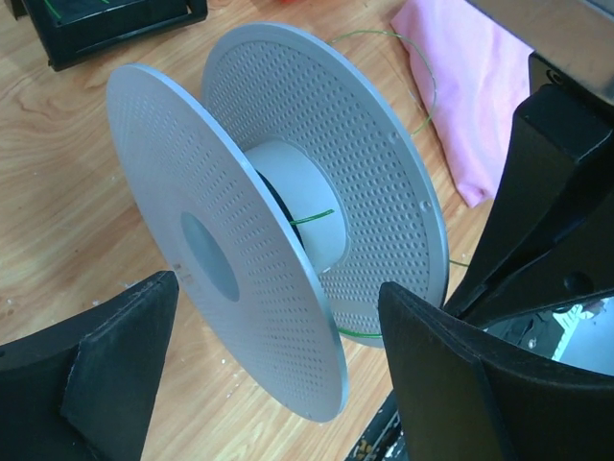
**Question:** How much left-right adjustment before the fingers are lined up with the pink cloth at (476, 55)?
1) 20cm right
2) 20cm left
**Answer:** 1

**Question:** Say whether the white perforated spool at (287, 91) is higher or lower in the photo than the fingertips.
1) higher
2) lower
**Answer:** 1

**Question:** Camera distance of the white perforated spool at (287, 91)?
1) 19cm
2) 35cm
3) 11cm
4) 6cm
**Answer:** 1

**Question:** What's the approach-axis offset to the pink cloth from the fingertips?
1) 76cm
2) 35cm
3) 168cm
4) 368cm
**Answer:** 2

